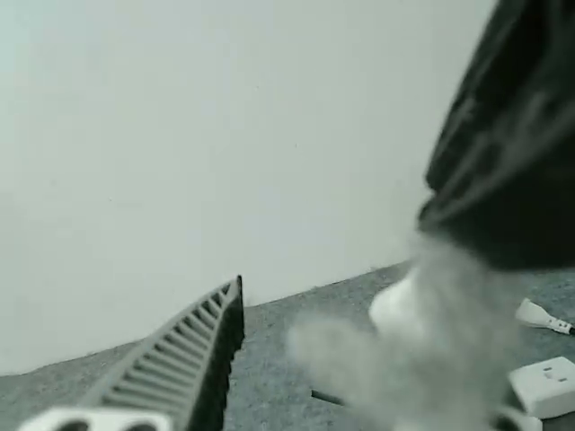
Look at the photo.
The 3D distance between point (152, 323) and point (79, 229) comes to 143 mm.
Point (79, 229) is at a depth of 467 mm.
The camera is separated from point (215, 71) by 422 mm.
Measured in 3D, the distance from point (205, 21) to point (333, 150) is 185 mm.
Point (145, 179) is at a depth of 450 mm.
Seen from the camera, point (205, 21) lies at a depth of 410 mm.
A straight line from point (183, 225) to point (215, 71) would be 173 mm long.
